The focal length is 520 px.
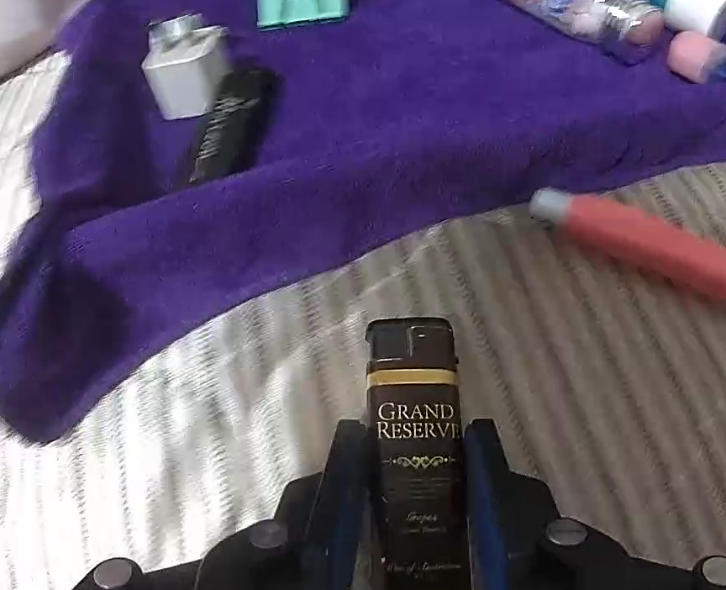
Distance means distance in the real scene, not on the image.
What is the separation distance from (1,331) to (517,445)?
13.3 centimetres

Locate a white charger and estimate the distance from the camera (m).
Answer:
[182, 75], 0.180 m

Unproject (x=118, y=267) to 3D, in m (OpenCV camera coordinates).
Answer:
(-0.067, -0.008, 0.130)

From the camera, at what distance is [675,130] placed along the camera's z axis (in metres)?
0.142

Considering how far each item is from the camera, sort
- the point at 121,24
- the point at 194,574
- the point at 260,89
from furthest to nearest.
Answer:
1. the point at 121,24
2. the point at 260,89
3. the point at 194,574

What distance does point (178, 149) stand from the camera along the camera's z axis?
18.9cm

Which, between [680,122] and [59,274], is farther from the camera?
[680,122]

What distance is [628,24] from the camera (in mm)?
179

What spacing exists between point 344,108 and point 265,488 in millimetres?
138

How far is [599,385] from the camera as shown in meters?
0.127

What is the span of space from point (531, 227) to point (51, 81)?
11.04 inches

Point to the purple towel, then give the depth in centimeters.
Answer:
[422,134], 13.1 centimeters

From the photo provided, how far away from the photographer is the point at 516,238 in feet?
0.509

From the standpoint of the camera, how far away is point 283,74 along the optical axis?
0.206 m

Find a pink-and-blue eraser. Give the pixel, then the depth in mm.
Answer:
[703,56], 172 mm

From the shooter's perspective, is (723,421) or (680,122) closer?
(723,421)

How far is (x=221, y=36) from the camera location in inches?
7.37

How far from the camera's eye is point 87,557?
0.116m

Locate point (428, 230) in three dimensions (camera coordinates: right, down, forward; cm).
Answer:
(2.0, -2.0, 15.9)

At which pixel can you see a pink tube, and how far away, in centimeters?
(654, 250), 13.6 centimeters

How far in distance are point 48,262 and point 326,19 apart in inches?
6.90

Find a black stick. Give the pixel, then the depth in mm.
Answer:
[223,129], 173 mm
